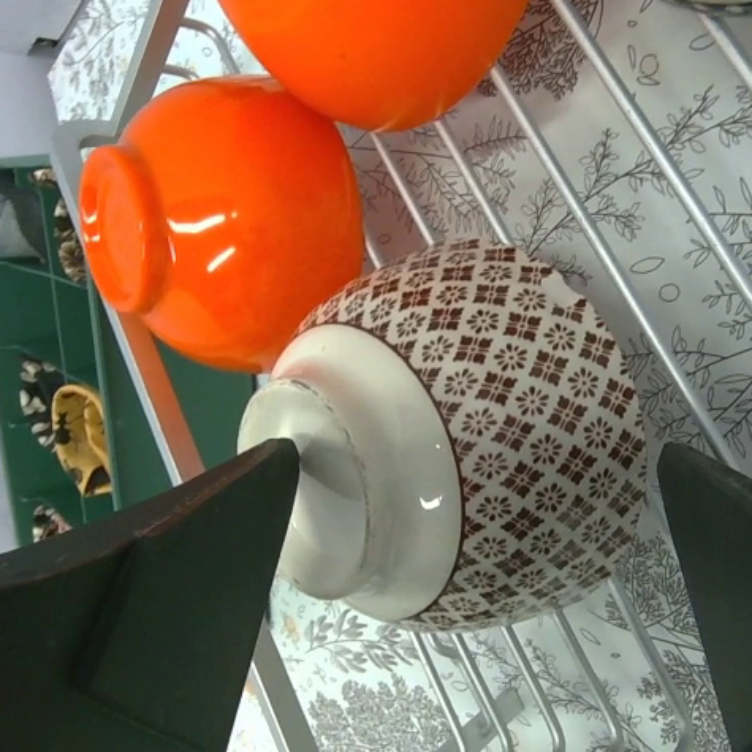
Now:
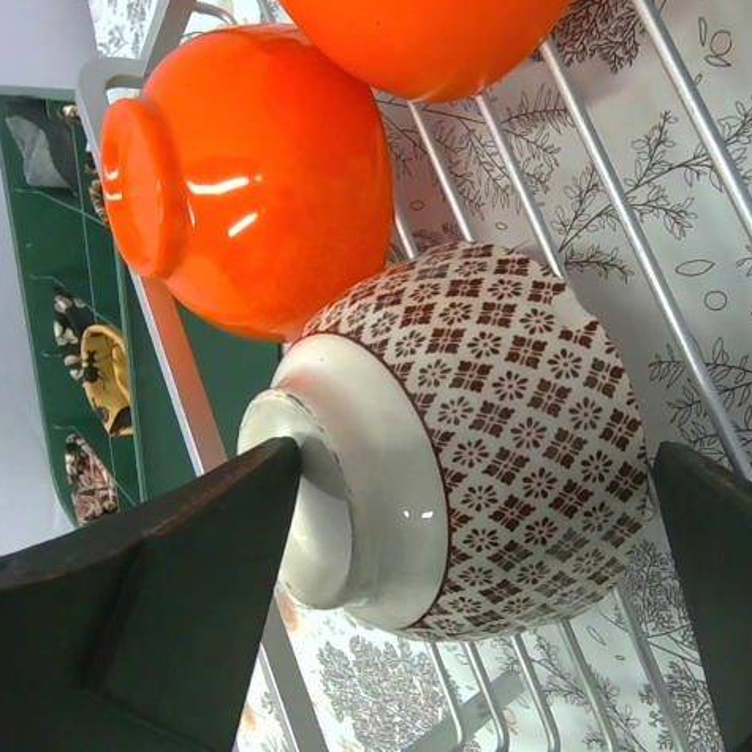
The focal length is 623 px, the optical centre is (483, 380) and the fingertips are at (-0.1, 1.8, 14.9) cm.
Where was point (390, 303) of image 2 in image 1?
[386, 291]
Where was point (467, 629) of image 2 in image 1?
[482, 608]
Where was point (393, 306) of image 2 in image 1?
[390, 293]
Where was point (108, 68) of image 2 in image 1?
[80, 131]
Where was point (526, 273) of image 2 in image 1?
[514, 259]
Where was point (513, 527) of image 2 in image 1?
[524, 494]
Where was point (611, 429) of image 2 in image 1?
[609, 397]
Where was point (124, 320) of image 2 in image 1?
[100, 372]
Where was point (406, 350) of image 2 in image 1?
[407, 330]
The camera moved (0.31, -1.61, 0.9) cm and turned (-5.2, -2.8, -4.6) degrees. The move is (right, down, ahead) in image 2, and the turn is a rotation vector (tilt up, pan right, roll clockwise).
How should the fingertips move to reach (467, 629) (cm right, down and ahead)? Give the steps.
Match in image 1: (482, 608)
Lens distortion: small
Without the rotation = (482, 608) rotated by (5.2, 2.8, 4.6) degrees = (496, 546)
Parallax in y = 546 − 629 = -83 px
Pixels from centre = 546 − 380 = 166 px
Depth = (focal length × move down − pixels from centre × move ahead) / parallax = (623 × (-1.61) − 166 × 0.9) / (-83) = (-1003.03 − 149.4) / (-83) = -1152.43 / (-83) = 13.9 cm
Right of the camera = (x − centre x) × depth / focal length = (467 − 483) × 13.9 / 623 = -0.4 cm
Down from the camera = (y − centre y) × depth / focal length = (629 − 380) × 13.9 / 623 = 5.6 cm
Offset = (right, down, depth) − fingertips = (-0.4, 5.6, 13.9) − (-0.1, 1.8, 14.9) = (-0.3, 3.8, -1.0) cm
Is that point where the fingertips would close? maybe
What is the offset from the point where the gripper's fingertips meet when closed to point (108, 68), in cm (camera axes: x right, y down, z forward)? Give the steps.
Match in image 1: (80, 131)
Lens distortion: small
Without the rotation = (80, 131) rotated by (5.2, 2.8, 4.6) degrees = (129, 40)
Parallax in y = 40 − 68 = -28 px
Pixels from centre = 40 − 380 = -340 px
Depth = (focal length × move down − pixels from centre × move ahead) / parallax = (623 × (-1.61) − (-340) × 0.9) / (-28) = (-1003.03 − (-306)) / (-28) = -697.03 / (-28) = 24.9 cm
Right of the camera ≈ -15.2 cm
Down from the camera ≈ -12.7 cm
Offset = (right, down, depth) − fingertips = (-15.2, -12.7, 24.9) − (-0.1, 1.8, 14.9) = (-15.1, -14.5, 10.0) cm
Is that point where the fingertips would close? no
